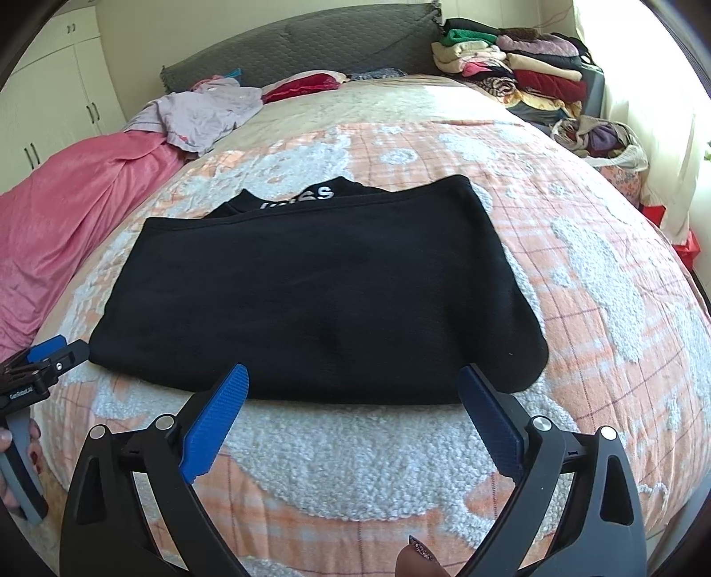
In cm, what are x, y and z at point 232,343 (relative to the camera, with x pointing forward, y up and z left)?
(17.8, -3.7, 8.6)

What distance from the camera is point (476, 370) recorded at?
100mm

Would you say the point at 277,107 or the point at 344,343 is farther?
the point at 277,107

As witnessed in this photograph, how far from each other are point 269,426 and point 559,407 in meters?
0.188

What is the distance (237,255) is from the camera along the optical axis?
9.80 inches

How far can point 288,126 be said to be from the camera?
66.9 cm

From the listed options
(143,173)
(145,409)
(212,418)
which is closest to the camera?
(212,418)

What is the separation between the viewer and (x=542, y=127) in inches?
40.79

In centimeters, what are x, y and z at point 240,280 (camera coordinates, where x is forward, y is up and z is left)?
(22.3, 0.9, 9.8)

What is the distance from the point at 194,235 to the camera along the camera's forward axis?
284 millimetres

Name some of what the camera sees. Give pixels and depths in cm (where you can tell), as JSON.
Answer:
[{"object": "folded black knit garment", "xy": [320, 293], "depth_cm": 19.4}, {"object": "orange-and-white textured bedspread", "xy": [600, 275]}]

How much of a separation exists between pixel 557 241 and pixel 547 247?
0.021 m

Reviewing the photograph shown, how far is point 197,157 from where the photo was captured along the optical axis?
0.666 meters

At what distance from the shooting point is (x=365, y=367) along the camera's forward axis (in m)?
0.155

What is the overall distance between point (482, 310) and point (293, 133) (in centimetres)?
64.5

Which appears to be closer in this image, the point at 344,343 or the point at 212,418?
the point at 212,418

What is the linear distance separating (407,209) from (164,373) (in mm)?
264

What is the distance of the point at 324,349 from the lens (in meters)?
0.165
